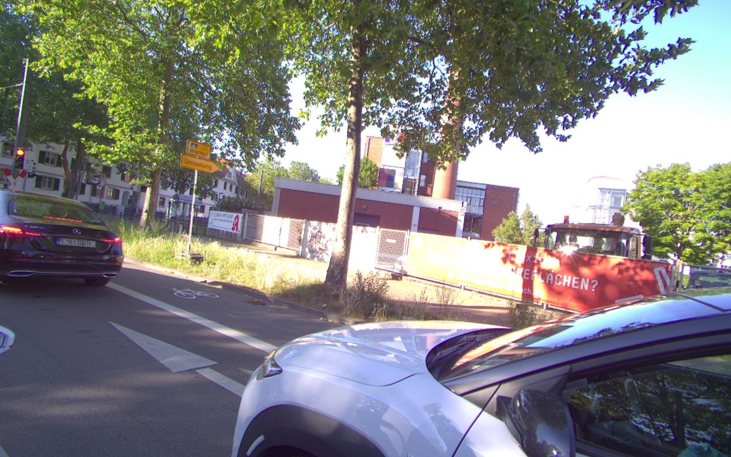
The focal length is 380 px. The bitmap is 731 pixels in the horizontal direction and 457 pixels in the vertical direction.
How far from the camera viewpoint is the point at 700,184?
918 inches

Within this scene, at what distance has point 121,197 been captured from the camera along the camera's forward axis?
57.8 m

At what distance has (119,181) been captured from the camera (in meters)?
57.1

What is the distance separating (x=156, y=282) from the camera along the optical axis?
26.7ft

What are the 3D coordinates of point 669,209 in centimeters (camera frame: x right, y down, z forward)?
(2000, -186, 2483)

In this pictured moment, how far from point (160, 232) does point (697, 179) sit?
30.3m

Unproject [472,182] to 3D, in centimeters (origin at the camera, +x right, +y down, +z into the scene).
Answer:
(1751, -896, 6239)

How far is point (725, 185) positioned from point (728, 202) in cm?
101

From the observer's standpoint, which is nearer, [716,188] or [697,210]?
[716,188]

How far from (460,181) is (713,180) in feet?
132

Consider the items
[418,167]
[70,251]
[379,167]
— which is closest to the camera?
[70,251]

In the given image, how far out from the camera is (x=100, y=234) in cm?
589

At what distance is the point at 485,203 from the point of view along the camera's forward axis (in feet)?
205

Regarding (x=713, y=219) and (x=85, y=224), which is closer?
(x=85, y=224)

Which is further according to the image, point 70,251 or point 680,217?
point 680,217

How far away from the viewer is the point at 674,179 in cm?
2554

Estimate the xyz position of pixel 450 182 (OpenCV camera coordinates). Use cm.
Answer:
(1207, -781, 5446)

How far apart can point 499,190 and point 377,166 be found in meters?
20.7

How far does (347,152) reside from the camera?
8.09m

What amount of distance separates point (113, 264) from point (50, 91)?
96.9ft

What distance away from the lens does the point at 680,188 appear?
24013mm

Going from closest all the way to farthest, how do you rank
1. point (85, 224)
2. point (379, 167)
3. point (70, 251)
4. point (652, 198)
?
1. point (70, 251)
2. point (85, 224)
3. point (652, 198)
4. point (379, 167)

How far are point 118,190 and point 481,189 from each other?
187ft
